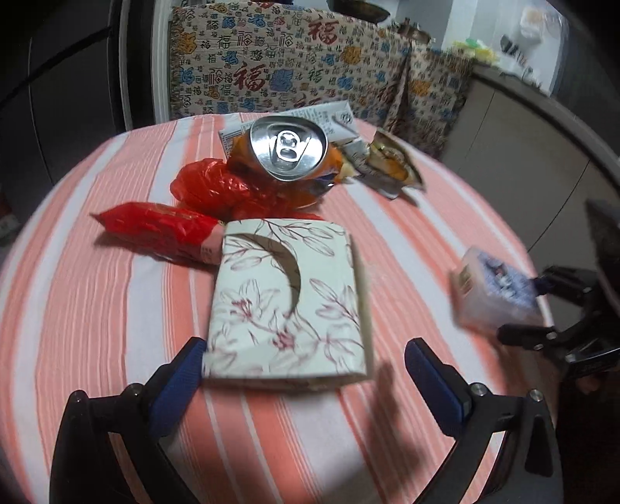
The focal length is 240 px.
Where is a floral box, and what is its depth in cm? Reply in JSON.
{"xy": [289, 322], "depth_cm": 9.0}
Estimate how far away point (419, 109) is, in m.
0.751
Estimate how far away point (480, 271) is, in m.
0.130
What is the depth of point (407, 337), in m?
0.129
